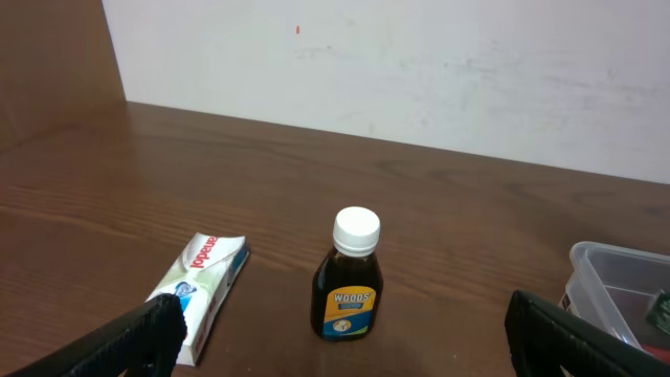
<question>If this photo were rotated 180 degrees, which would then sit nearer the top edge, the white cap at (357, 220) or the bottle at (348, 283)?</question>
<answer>the bottle</answer>
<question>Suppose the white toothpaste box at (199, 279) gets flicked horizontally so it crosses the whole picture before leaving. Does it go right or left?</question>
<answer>right</answer>
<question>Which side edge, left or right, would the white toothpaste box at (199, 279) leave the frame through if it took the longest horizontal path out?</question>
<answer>right</answer>
